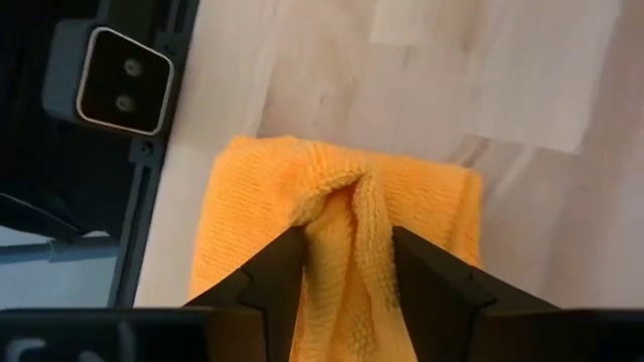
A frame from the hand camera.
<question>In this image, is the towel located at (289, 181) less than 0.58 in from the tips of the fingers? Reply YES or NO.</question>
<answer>NO.</answer>
